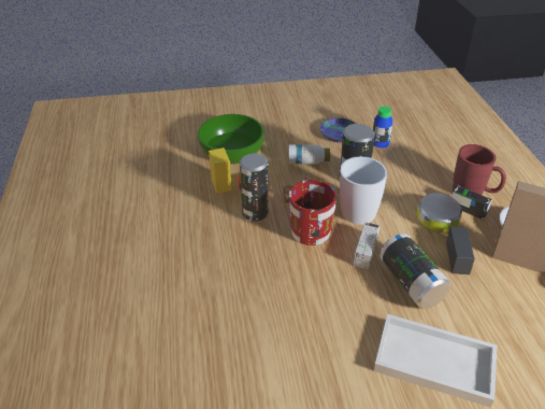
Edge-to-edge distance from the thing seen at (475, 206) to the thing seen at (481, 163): 0.8 centimetres
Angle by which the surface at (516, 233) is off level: 90°
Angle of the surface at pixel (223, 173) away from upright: 0°
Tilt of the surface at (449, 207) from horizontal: 0°
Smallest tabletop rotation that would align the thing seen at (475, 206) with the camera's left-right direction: 37°
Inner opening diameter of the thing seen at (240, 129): 14.1 centimetres
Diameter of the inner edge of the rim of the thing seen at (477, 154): 6.5 centimetres
